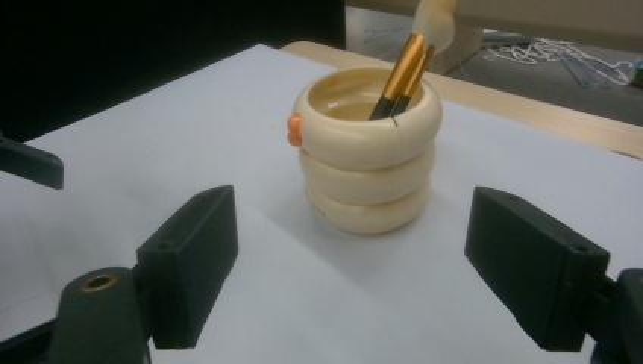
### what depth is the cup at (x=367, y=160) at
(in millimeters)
About 203 mm.

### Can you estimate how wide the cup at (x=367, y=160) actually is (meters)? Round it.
Maybe 0.10 m.

